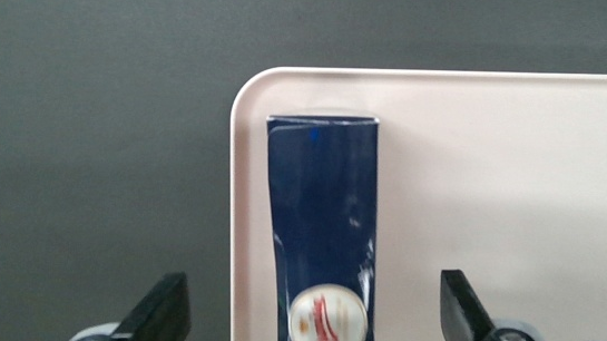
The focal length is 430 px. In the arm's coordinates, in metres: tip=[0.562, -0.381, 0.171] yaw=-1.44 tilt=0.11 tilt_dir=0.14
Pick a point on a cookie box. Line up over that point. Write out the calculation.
Cookie box: at (323, 205)
Spot straight below the gripper: (317, 232)
Error right in the picture ≈ 0.003 m
Error up in the picture ≈ 0.013 m
Picture right, in the arm's axes = (cos(yaw), sin(yaw)) = (cos(-1.44), sin(-1.44)) = (0.130, -0.991)
Picture up, in the arm's axes = (-sin(yaw), cos(yaw)) = (0.991, 0.130)
Move = error right × picture right + error up × picture up = 0.003 × (0.130, -0.991) + 0.013 × (0.991, 0.130) = (0.013, -0.001) m
Target = tip + move = (0.562, -0.381) + (0.013, -0.001) = (0.575, -0.382) m
Length of the move = √(0.013² + (-0.001)²) = 0.013 m
Lined up already (within 0.02 m)? 0.013 < 0.02, so yes
